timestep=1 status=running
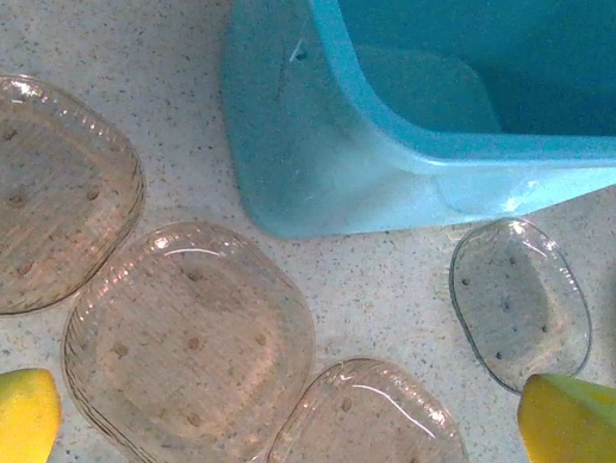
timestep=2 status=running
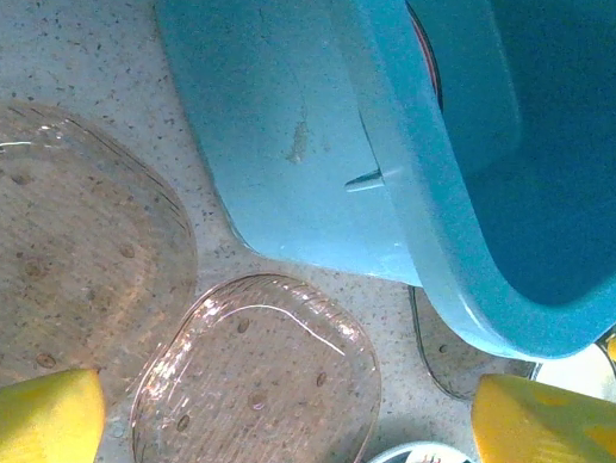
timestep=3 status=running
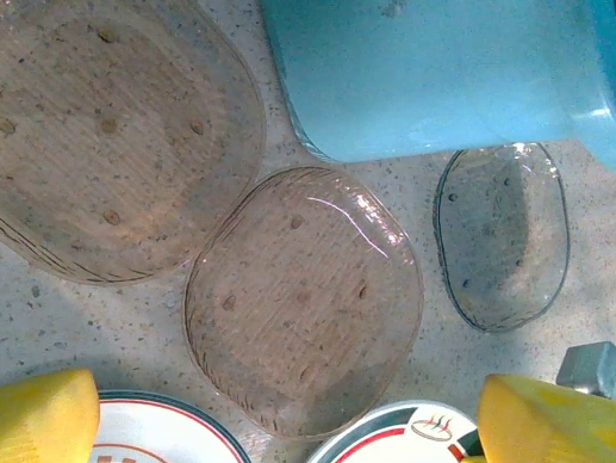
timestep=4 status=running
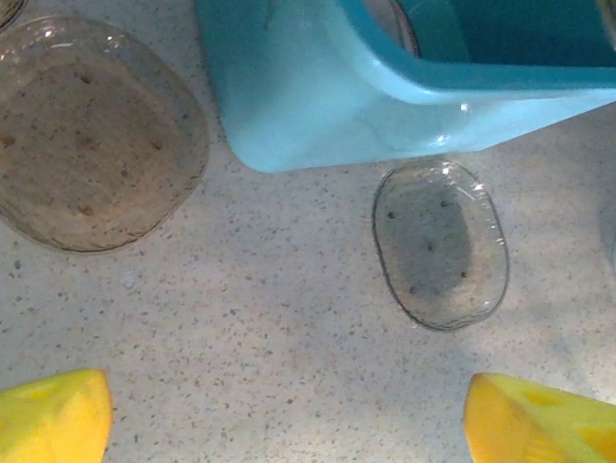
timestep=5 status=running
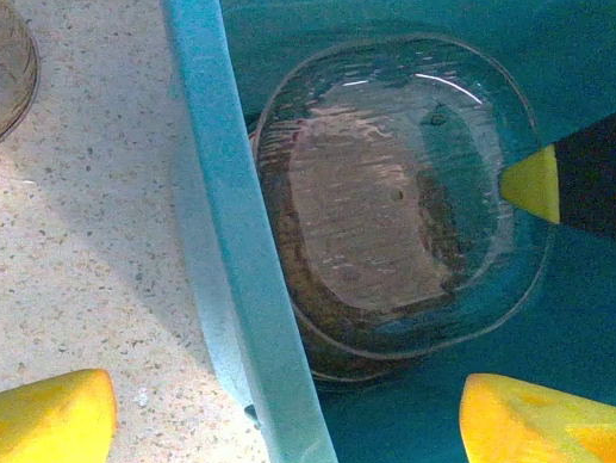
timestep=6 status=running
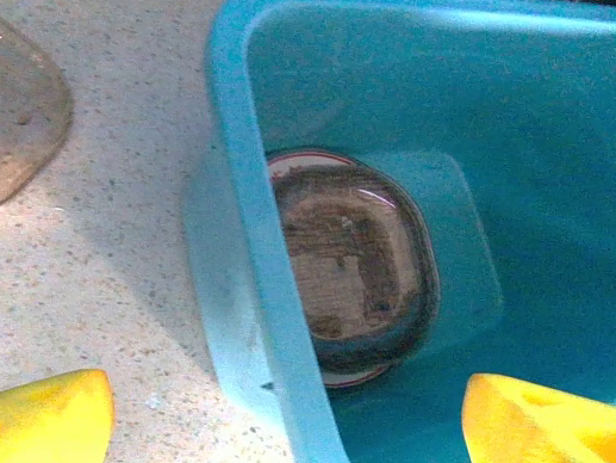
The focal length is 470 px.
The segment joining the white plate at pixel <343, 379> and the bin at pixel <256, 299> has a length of 180mm.
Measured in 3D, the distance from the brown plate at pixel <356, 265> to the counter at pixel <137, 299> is 158mm.
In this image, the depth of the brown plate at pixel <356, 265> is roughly 347mm.
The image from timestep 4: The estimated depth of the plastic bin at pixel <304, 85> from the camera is 234mm.
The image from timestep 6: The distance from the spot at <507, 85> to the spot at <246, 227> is 278mm.
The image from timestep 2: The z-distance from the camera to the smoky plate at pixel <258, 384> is 277mm.
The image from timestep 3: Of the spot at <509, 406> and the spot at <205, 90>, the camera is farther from the spot at <205, 90>.
